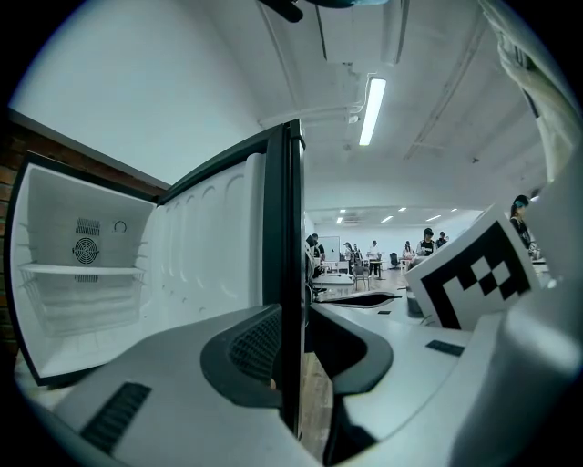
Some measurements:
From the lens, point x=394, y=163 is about 2.38m away.
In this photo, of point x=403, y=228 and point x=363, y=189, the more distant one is point x=403, y=228.
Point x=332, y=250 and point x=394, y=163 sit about 2.87m from each other.
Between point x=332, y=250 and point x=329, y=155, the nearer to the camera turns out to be point x=329, y=155.
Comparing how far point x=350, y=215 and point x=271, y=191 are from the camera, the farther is point x=350, y=215.
